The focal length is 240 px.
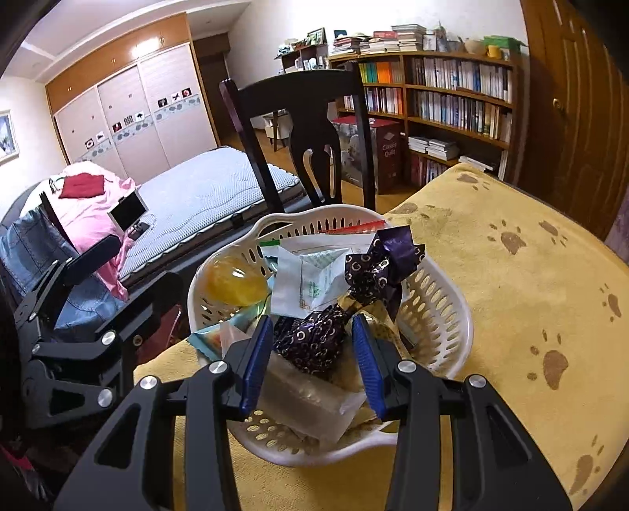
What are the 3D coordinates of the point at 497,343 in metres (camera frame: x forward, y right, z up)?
(0.164, 0.170, -0.078)

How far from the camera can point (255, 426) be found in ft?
0.381

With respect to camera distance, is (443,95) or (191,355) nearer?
(191,355)

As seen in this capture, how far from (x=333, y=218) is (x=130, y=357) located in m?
0.179

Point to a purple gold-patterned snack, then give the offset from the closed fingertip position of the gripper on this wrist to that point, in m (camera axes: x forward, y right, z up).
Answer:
(310,342), offset (-0.013, -0.002, -0.005)

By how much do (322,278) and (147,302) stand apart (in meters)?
0.106

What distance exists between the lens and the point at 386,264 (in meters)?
0.110

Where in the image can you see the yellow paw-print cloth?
(530, 314)

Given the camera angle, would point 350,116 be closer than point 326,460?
No

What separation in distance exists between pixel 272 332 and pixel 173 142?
399.8 cm

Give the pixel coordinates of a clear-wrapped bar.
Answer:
(310, 397)

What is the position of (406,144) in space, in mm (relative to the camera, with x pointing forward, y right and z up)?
(1622, 725, 881)

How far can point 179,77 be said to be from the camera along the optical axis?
7.982 ft

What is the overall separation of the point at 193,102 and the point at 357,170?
114.31 inches

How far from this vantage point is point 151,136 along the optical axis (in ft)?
8.933

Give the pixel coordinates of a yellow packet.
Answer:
(236,281)

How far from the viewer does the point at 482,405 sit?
5.2 cm

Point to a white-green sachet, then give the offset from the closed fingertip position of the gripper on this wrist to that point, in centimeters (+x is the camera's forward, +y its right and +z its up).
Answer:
(310, 283), offset (2.6, -0.2, 2.1)

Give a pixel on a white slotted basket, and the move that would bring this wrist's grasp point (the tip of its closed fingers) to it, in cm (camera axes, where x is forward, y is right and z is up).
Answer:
(444, 298), offset (2.2, 9.2, 0.8)

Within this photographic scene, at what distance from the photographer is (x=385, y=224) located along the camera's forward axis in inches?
7.09

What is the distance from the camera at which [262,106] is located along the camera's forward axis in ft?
1.630

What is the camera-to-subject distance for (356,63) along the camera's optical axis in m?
0.537

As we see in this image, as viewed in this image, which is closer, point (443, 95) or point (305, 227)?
point (305, 227)
